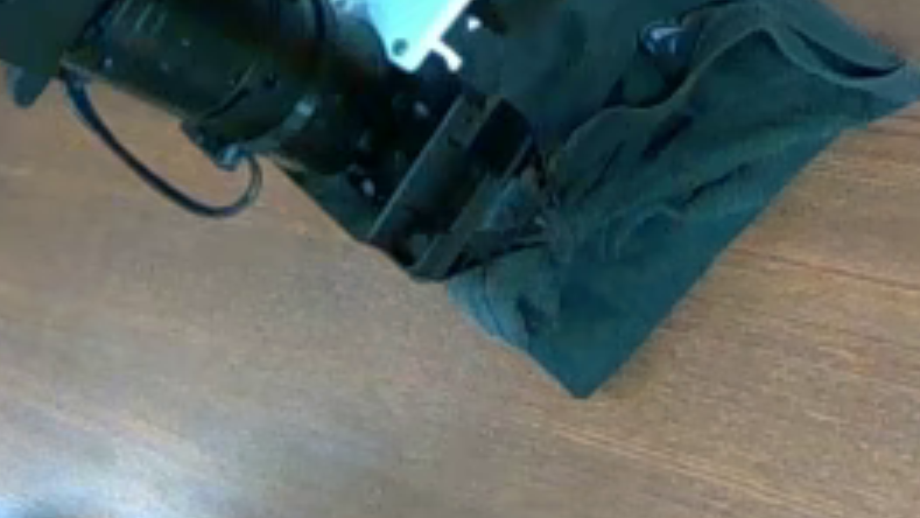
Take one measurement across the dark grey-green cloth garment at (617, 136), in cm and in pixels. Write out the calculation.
Physical size ≈ 13.8 cm
Opposite edges: (508, 56), (742, 229)
Apparent size = √((742 − 508)² + (229 − 56)²) = 291 px
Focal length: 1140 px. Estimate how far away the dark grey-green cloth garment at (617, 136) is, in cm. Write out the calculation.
Distance = focal length × physical size ÷ apparent size = 1140 × 13.8 ÷ 291 = 54.1 cm
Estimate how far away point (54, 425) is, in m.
0.654
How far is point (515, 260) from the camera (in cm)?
50.9
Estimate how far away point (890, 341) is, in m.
0.485
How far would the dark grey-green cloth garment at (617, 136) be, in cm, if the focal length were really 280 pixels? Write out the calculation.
Distance = focal length × physical size ÷ apparent size = 280 × 13.8 ÷ 291 = 13.3 cm
